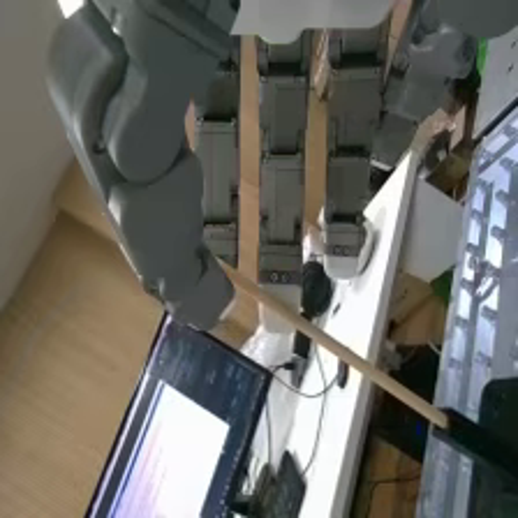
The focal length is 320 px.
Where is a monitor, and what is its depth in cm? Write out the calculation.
Position in the image: (181, 449)
Edge pixels: (125, 415), (243, 462)
Apparent size = sqrt((243 - 125)^2 + (462 - 415)^2) = 127 px
Real size: about 32.2 cm
Depth = focal length * real size / apparent size = 320 * 32.2 / 127 = 81.1 cm
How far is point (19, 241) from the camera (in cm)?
217.5
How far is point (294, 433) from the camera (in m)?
0.748
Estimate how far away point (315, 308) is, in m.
0.864
